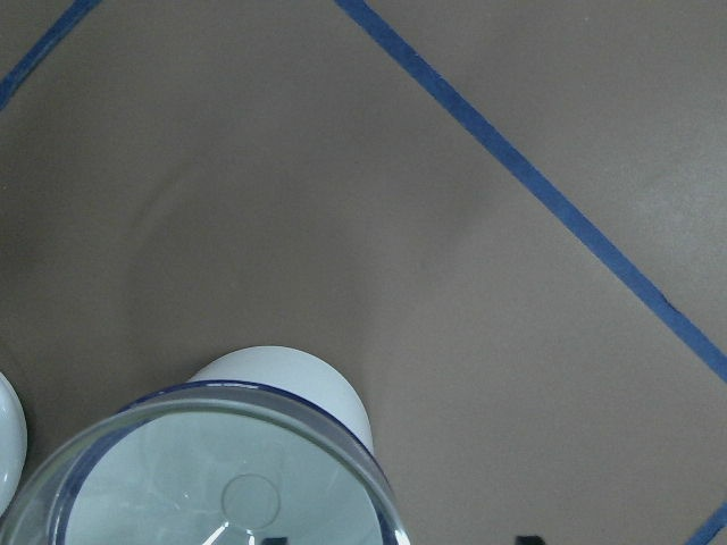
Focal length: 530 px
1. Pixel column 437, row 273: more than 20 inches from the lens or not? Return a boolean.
false
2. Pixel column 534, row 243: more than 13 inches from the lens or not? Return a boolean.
false
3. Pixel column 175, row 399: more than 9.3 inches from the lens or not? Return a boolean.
false
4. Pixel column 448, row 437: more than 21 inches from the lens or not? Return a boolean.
false
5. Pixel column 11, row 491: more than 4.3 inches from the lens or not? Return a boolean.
true
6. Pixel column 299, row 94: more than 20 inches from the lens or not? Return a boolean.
false
